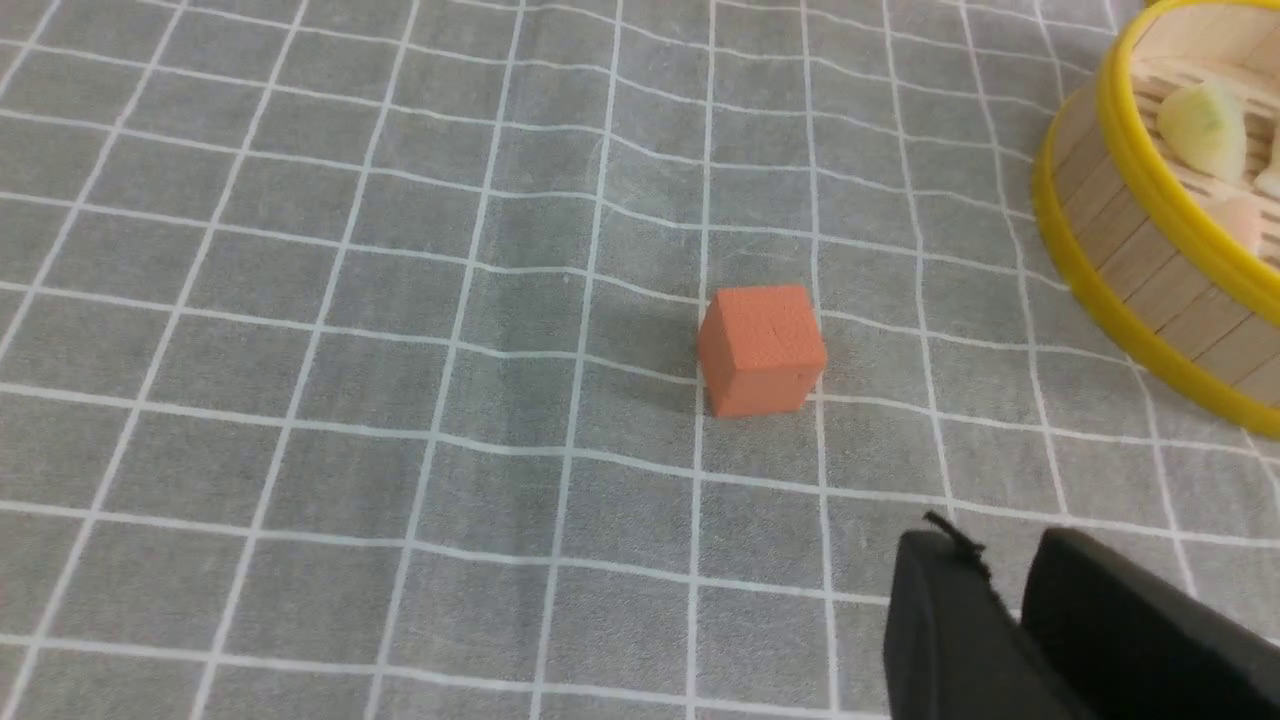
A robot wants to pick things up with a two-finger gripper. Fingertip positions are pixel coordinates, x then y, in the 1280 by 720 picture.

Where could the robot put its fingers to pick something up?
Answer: [[640, 341], [854, 368]]

